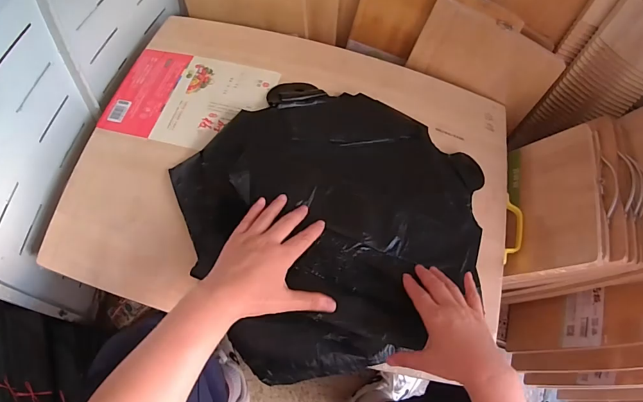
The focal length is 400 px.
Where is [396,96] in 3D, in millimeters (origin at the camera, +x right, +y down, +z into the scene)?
(125, -176, 640)

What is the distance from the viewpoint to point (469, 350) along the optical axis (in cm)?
35.2

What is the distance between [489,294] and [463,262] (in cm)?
7.0

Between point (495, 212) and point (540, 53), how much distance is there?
11.96 inches

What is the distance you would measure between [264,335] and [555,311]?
1.819ft

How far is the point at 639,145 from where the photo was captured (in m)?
0.510

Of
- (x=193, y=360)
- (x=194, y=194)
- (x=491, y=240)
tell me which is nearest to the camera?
(x=193, y=360)

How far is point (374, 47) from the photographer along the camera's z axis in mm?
733

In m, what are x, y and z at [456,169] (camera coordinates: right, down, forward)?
(0.211, -0.054, 0.596)

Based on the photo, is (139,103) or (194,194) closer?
(194,194)

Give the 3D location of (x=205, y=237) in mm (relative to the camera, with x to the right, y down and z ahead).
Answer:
(-143, 42, 470)

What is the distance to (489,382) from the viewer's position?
323mm

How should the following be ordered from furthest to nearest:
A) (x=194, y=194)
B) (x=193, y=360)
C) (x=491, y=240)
(x=491, y=240)
(x=194, y=194)
(x=193, y=360)

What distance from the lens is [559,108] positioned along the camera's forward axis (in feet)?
2.263

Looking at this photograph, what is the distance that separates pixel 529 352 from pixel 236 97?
706 mm

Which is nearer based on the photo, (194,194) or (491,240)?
(194,194)

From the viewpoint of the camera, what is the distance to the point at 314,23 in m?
0.728

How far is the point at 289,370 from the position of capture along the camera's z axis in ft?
1.456

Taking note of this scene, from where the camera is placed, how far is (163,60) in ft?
2.034

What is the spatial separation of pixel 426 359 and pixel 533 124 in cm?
59.9

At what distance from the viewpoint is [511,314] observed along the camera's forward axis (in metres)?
0.728

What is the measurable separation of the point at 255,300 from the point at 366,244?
0.556 ft

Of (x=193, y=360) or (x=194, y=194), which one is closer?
(x=193, y=360)
